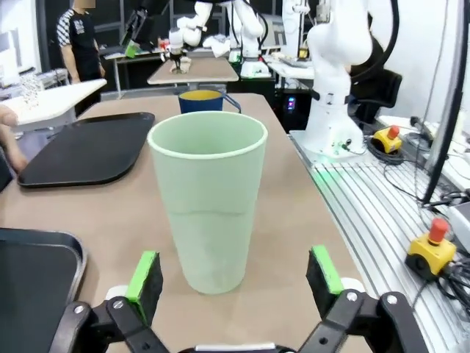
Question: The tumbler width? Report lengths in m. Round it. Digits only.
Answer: 0.07

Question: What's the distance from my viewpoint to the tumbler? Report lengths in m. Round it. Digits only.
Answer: 0.18

